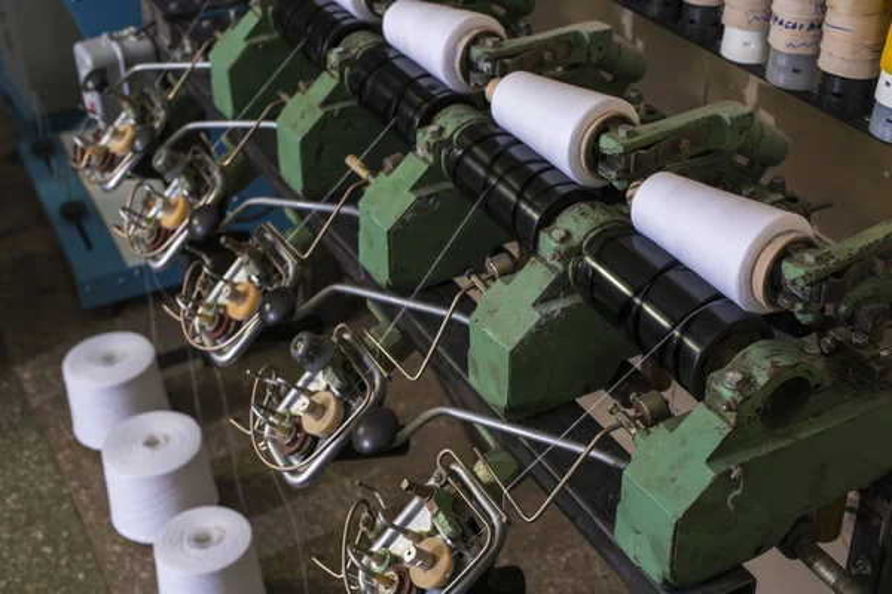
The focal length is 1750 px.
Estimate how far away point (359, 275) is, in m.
1.80
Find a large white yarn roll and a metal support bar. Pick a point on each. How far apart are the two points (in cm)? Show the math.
Large white yarn roll: at (712, 232), depth ≈ 140.2 cm
Metal support bar: at (507, 431), depth ≈ 153.5 cm
Difference in the image plane ≈ 23.4 cm
Depth difference = 153.5 − 140.2 = 13.3 cm
Total distance = √(difference in the image plane² + depth difference²) = √(23.4² + 13.3²) = 26.9 cm
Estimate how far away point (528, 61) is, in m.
1.68
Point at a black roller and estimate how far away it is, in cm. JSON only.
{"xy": [665, 306], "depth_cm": 144.3}
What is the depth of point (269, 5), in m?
2.06
